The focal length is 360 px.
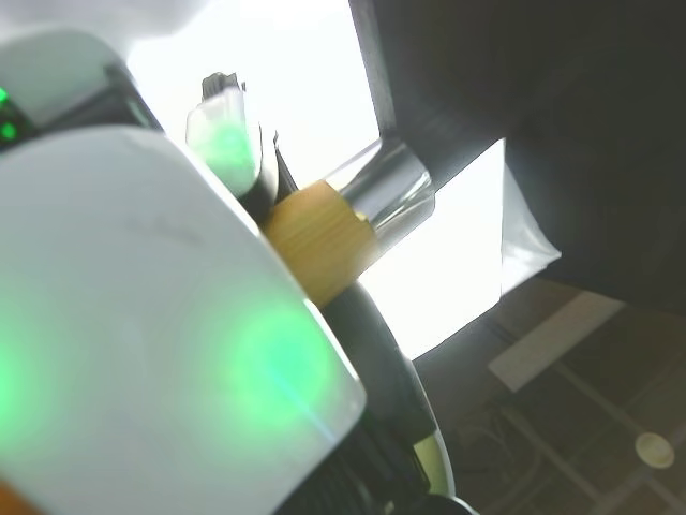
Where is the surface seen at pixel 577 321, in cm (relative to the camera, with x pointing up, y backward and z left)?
(-17.8, -189.8, -119.6)

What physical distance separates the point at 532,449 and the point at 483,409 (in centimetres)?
28.7

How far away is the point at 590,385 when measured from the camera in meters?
1.763

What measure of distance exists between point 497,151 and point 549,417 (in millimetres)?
1705

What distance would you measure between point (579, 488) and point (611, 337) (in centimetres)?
77.2

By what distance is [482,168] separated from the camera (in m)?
0.493

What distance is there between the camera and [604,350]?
1.812m

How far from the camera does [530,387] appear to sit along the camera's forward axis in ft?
5.991

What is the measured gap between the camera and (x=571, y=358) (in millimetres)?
1832

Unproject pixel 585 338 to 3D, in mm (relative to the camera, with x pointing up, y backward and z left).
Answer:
(-266, -1857, -1219)

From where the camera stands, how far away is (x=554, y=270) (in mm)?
712

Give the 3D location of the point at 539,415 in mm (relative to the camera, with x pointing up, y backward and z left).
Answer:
(-642, -1768, -925)

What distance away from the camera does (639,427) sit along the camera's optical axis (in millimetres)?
1632

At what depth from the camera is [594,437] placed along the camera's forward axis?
166.9 centimetres

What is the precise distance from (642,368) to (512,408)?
670mm

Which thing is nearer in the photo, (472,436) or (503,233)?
(503,233)

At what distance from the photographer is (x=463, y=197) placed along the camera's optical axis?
505 millimetres

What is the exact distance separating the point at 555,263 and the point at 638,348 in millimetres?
1554

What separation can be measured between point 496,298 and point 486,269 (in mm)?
100

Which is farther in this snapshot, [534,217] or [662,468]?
[662,468]

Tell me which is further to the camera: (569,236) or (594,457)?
(594,457)
